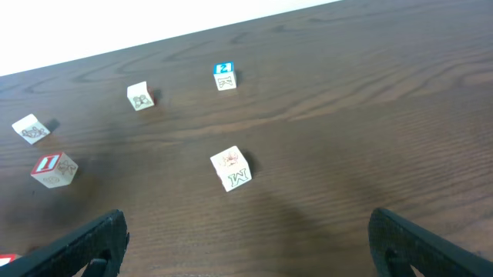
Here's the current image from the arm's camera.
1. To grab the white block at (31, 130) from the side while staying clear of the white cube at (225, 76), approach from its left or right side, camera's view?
left
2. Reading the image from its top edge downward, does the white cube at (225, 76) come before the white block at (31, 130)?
yes
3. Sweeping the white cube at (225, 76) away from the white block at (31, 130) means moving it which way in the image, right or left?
right
